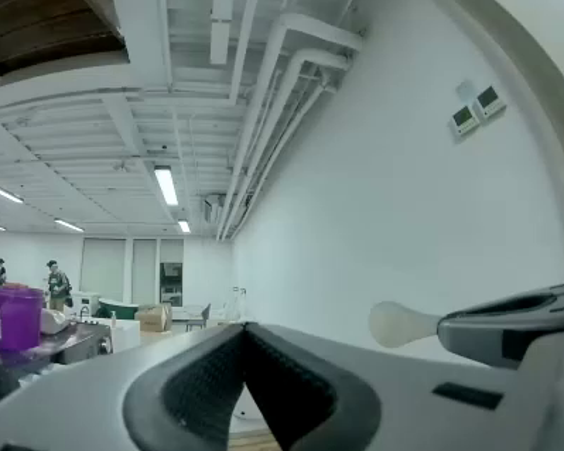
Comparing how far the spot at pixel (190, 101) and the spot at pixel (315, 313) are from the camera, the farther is the spot at pixel (315, 313).
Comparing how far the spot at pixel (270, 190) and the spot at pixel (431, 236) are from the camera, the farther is the spot at pixel (270, 190).
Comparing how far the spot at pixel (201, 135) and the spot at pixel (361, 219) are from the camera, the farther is the spot at pixel (201, 135).
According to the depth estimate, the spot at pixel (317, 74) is 127 cm from the camera.
